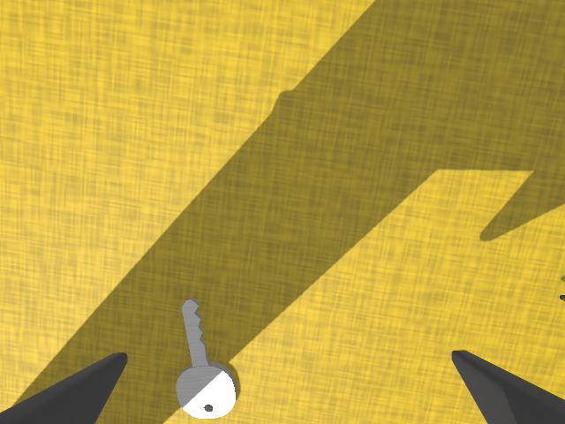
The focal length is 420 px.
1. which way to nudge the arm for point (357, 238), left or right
Right.
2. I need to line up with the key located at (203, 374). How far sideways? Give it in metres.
Looks like 0.036 metres left.
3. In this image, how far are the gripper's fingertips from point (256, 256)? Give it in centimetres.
I estimate 5.2 centimetres.
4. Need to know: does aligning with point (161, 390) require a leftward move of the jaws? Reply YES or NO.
YES
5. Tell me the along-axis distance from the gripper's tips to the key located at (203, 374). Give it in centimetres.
Roughly 4.8 centimetres ahead of the tips.
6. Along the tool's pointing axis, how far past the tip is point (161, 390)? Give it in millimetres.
Estimated 53 millimetres.
